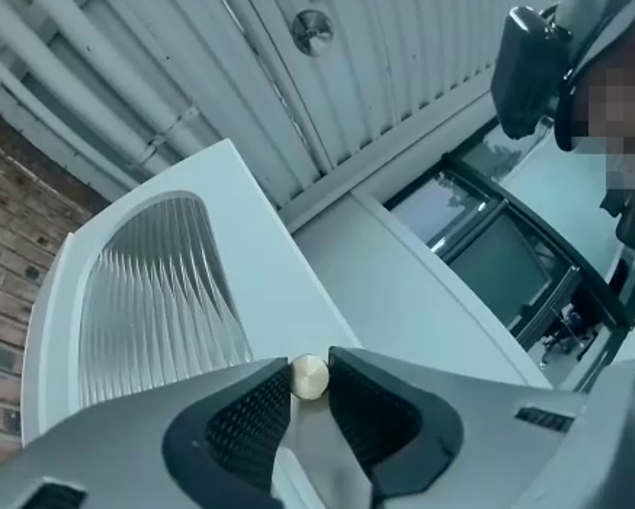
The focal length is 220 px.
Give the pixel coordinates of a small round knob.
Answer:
(308, 375)

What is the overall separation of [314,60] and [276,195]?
0.98 m

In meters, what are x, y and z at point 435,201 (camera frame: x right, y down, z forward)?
(1.047, -0.462, 1.784)

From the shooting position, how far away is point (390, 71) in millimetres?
1298

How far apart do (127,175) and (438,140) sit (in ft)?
7.36

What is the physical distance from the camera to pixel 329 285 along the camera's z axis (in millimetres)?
1449

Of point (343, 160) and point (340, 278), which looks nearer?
point (340, 278)

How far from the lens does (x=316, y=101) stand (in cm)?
123.6

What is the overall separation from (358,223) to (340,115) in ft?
2.62

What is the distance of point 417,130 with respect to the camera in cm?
165.5

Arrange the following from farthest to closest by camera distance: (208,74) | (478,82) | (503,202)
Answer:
(478,82) → (503,202) → (208,74)

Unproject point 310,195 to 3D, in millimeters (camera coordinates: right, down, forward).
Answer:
(-57, -468, 1696)

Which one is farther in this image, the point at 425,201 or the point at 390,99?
the point at 425,201

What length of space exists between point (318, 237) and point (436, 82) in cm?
182.7

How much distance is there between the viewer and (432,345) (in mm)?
1085

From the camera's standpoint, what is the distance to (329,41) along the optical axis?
2.119 feet

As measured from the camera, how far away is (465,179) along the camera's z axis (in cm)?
172.9

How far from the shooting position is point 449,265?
1510mm
